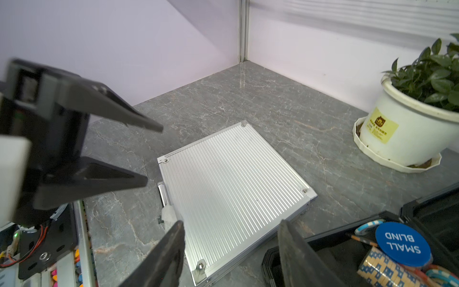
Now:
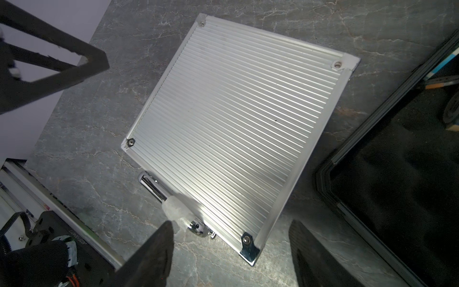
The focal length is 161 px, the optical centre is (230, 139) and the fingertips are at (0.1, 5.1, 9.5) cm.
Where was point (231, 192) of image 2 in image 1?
[208, 227]
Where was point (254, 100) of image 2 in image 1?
[250, 181]
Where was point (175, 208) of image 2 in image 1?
[170, 214]
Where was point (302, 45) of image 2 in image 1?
[290, 169]
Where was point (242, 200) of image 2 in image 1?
[212, 236]
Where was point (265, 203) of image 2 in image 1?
[225, 247]
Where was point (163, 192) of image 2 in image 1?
[167, 201]
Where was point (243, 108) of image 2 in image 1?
[242, 182]
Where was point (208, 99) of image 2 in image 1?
[225, 165]
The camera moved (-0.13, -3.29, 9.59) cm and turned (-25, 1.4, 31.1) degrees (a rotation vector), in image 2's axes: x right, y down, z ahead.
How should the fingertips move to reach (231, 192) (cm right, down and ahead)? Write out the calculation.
In image 1: (208, 227)
Lens distortion: small
Corrected for the turn = (208, 227) rotated by (25, -1.4, -31.1) degrees = (232, 152)
Parallax in y = 152 - 192 = -40 px
Pixels from centre = 152 - 139 = 13 px
Depth = (focal length * move down - pixels from centre * move ahead) / parallax = (161 * (-3.29) - 13 * 9.59) / (-40) = (-529.69 - 124.67) / (-40) = -654.36 / (-40) = 16.4 cm
Right of the camera: about 0.1 cm
Down from the camera: about 5.1 cm
From the fingertips = (right, down, depth) - fingertips = (0.1, 5.1, 16.4) - (0.1, 5.1, 9.5) = (0.0, 0.0, 6.9) cm
Between the fingers? no
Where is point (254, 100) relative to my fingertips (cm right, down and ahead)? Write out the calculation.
In image 1: (250, 181)
Lens distortion: small
Corrected for the turn = (250, 181) rotated by (25, -1.4, -31.1) degrees = (246, 98)
Parallax in x = 246 - 254 = -8 px, too small to triangulate
Estimated depth: about 17.0 cm
Right of the camera: about 2.5 cm
Down from the camera: about -3.8 cm
From the fingertips = (right, down, depth) - fingertips = (2.5, -3.8, 17.0) - (0.1, 5.1, 9.5) = (2.4, -8.9, 7.5) cm
Between the fingers? no
